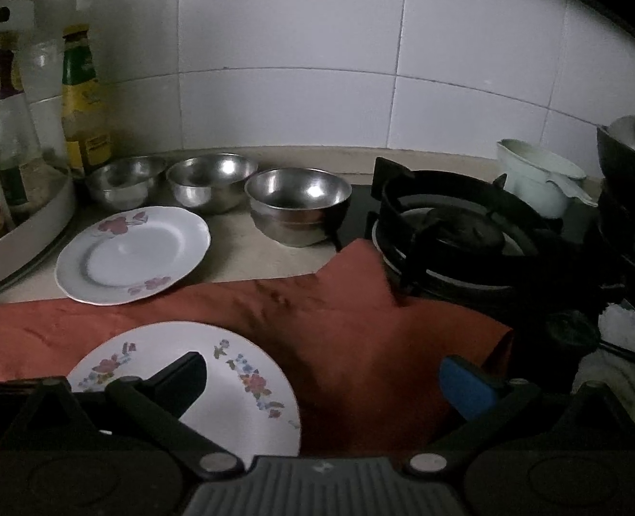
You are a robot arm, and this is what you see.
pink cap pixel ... not in this picture
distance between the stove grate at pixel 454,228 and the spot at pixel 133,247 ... 36 cm
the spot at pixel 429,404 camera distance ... 19 cm
